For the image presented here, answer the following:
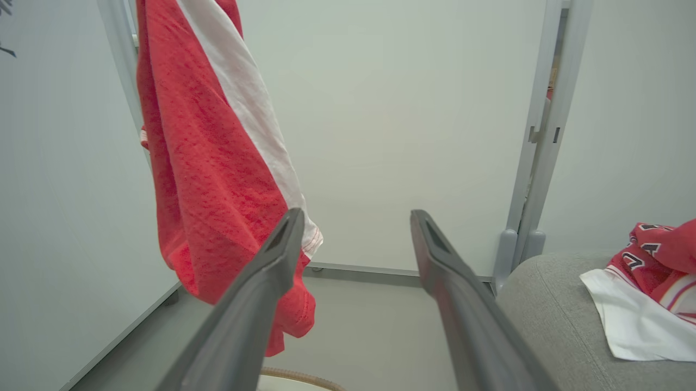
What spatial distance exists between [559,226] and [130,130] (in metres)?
1.105

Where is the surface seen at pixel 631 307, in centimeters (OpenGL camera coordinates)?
(33.1, -13.3, -29.6)

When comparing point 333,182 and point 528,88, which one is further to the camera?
point 333,182

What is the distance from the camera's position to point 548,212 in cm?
66.4

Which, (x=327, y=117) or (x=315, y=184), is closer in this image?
(x=327, y=117)

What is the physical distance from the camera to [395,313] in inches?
29.62

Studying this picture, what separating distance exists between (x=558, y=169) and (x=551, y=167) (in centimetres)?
1.6

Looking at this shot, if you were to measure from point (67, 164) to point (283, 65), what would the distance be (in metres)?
0.503

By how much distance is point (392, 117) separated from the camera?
0.655m

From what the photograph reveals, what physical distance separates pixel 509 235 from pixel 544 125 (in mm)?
283

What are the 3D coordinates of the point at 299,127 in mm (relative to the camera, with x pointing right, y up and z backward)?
(-126, 177, -711)

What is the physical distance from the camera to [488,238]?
72.1 cm

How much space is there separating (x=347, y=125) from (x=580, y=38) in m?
0.522

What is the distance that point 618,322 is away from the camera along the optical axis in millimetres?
289

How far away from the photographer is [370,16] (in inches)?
22.73

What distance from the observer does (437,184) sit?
696 millimetres

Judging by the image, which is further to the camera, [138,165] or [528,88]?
[138,165]

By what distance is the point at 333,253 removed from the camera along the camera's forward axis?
0.841 m

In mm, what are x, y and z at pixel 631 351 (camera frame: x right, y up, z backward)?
(295, -163, -260)

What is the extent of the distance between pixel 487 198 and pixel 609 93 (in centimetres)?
33.1

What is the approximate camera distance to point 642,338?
0.266 metres
